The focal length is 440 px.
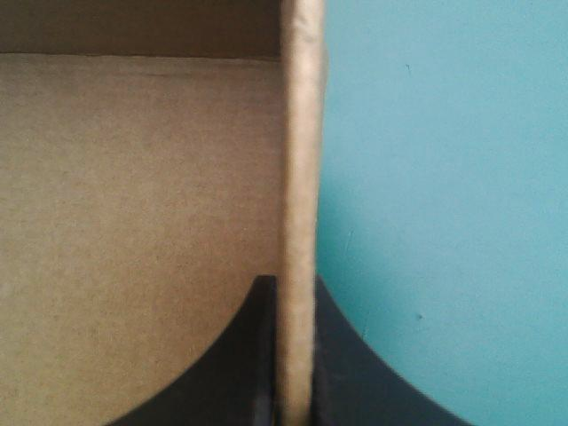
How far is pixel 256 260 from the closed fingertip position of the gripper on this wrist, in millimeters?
34

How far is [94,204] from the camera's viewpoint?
0.486 ft

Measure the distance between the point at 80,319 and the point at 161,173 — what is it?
58 mm

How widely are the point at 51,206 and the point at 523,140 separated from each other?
0.273 m

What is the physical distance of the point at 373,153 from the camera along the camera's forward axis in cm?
29.9

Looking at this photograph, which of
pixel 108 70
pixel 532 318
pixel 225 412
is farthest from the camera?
pixel 532 318

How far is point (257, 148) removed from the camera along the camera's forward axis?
0.491 ft

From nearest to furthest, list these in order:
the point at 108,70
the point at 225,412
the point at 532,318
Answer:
1. the point at 225,412
2. the point at 108,70
3. the point at 532,318

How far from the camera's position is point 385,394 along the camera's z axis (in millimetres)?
68

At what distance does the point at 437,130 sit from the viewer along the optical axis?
295 millimetres

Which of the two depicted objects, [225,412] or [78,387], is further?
[78,387]

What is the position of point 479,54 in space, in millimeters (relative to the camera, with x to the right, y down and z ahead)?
(133, -93, 299)

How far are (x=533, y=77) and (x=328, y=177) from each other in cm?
14.9

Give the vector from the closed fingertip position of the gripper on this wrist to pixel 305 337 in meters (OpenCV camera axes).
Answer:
(0.003, -0.006, -0.045)

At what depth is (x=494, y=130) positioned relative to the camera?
0.951 feet

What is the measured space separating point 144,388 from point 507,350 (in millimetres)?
218

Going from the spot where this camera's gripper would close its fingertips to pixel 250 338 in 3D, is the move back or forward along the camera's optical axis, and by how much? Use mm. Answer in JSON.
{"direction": "back", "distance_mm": 36}

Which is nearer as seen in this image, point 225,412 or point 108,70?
point 225,412

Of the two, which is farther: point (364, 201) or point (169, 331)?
point (364, 201)

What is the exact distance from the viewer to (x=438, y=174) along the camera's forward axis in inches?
11.42

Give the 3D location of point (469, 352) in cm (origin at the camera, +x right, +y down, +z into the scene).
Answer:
(11.4, 9.8, 27.1)

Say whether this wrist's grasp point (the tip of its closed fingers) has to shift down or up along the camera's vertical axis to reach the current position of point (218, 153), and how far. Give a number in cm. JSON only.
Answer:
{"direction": "up", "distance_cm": 4.5}

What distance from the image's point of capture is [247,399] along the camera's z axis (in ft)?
0.215

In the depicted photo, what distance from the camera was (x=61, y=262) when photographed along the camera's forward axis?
0.150m

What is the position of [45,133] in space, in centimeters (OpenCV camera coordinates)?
(-8.0, -2.0, 14.9)

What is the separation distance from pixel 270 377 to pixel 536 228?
0.848 ft
